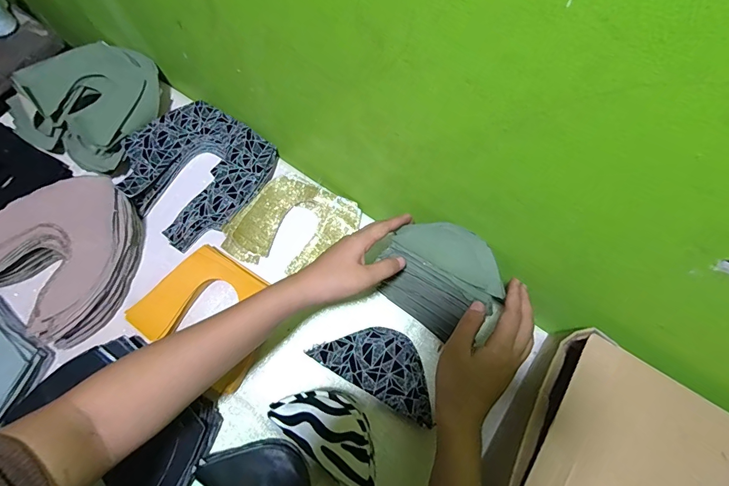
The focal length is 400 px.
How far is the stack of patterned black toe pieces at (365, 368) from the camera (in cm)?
47.4
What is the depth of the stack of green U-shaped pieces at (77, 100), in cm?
57.6
